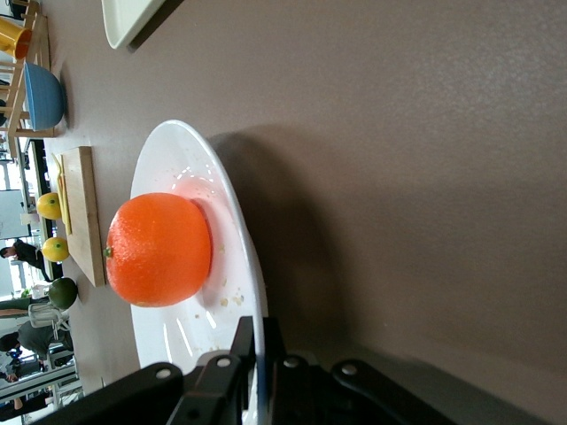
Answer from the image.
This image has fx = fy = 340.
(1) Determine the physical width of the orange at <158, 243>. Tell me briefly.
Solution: The orange at <158, 243> has a width of 62 millimeters.
